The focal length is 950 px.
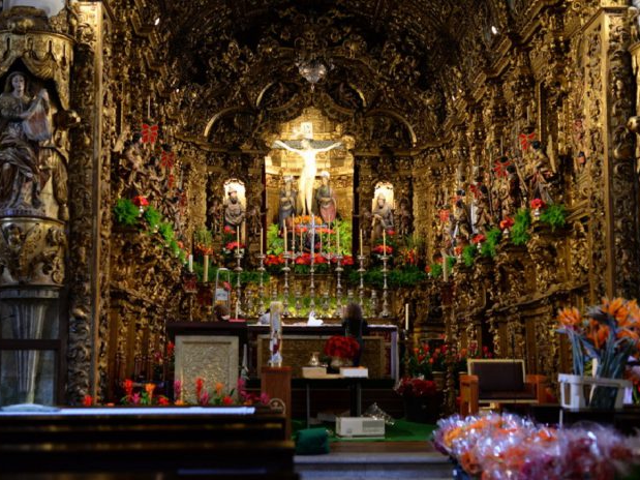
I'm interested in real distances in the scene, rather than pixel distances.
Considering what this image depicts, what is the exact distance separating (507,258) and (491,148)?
3.06m

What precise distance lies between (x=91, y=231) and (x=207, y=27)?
12130 mm

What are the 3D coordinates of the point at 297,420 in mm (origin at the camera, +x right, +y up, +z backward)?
(-345, -2739, -14365)

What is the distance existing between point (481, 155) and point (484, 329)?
3607mm

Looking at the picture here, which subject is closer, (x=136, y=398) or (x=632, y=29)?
(x=136, y=398)

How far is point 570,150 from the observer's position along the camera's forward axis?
14.1 m

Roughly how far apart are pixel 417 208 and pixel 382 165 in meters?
1.43

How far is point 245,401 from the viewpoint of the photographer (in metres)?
9.74

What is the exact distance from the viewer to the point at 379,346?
592 inches

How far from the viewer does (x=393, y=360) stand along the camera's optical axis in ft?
51.4

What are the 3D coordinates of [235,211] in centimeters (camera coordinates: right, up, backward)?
(-210, 70, -2345)

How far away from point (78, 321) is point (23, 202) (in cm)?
164

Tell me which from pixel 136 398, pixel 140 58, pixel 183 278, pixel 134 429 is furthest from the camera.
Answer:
pixel 183 278

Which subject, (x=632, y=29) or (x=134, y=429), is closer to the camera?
(x=134, y=429)

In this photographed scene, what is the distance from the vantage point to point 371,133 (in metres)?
24.1

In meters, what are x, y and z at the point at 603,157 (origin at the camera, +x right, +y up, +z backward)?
(3.67, 1.07, -12.30)

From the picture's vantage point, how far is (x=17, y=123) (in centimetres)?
1112

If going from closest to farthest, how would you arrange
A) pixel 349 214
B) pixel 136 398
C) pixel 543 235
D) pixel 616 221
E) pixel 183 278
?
pixel 136 398
pixel 616 221
pixel 543 235
pixel 183 278
pixel 349 214

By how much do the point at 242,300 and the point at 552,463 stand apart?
677 inches

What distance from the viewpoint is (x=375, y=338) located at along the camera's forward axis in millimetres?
15070

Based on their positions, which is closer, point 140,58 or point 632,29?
point 632,29

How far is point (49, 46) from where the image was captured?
11.5m

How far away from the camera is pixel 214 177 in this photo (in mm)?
23573
